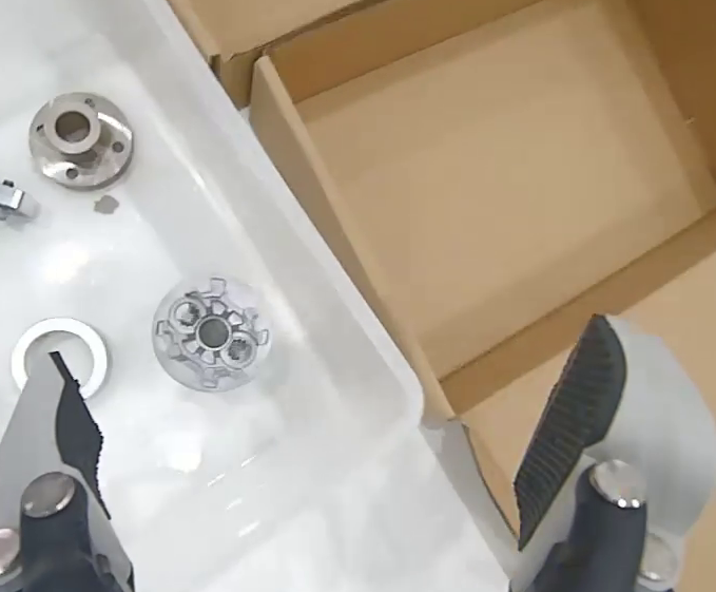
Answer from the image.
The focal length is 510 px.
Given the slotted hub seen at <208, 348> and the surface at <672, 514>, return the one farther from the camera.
the slotted hub seen at <208, 348>
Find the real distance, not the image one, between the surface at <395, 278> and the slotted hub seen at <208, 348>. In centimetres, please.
12.7 centimetres
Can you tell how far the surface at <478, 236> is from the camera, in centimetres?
35.0 centimetres
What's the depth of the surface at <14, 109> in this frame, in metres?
0.288 metres
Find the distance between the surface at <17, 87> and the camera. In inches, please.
11.4 inches
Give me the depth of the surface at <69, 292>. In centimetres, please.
28.9 centimetres
